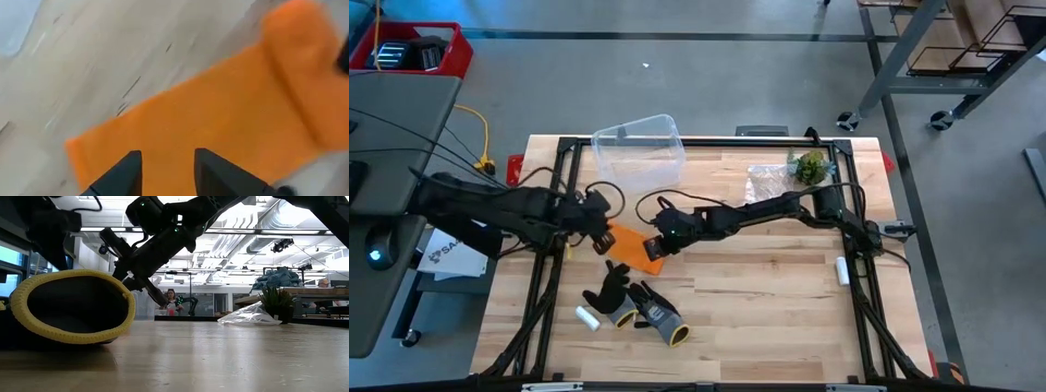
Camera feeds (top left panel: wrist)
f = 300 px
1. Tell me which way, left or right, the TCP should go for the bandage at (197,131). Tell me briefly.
Right, judging by the image.
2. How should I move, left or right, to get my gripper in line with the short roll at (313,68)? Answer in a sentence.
It's right for the short roll at (313,68).
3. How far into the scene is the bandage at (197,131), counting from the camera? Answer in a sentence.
I'd estimate 237 millimetres.
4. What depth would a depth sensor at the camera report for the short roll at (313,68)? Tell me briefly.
Maybe 228 millimetres.
